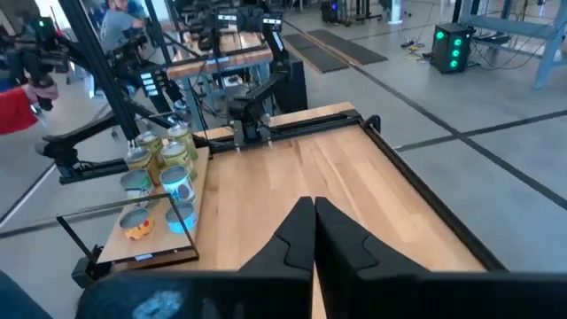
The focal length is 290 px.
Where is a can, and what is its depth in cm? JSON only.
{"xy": [175, 181], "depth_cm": 64.3}
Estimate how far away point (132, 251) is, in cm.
59.1
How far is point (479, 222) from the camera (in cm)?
159.5
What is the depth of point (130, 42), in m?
2.038
